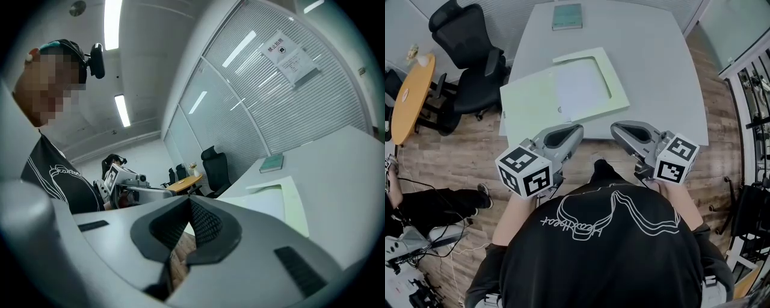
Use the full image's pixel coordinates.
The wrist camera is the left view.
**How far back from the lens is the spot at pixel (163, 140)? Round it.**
That's 3.9 m.

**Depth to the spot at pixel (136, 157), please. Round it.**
3.4 m from the camera.

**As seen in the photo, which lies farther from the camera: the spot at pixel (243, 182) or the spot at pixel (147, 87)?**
It's the spot at pixel (147, 87).

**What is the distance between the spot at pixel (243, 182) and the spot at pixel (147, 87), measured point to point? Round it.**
Looks like 3.4 m.

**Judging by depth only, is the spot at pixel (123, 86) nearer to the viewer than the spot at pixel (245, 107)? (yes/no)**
no

